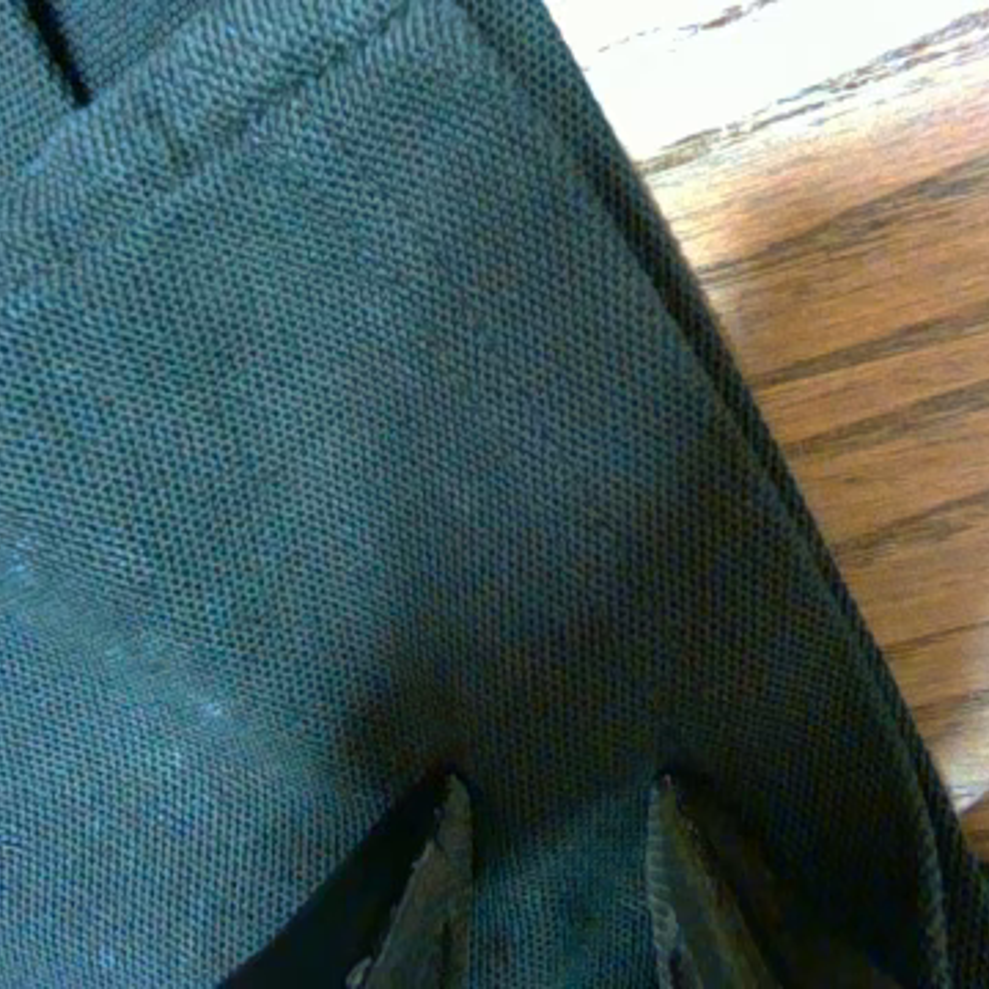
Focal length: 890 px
- fingertips → the grey garment at (256, 504): 5 centimetres
